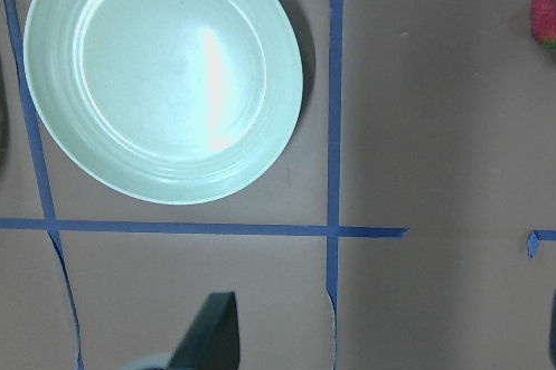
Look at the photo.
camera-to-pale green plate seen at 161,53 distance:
38.7 cm
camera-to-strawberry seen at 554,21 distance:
35.8 cm
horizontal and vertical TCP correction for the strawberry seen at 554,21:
right 12.0 cm / up 10.2 cm
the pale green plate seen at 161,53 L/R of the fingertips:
left
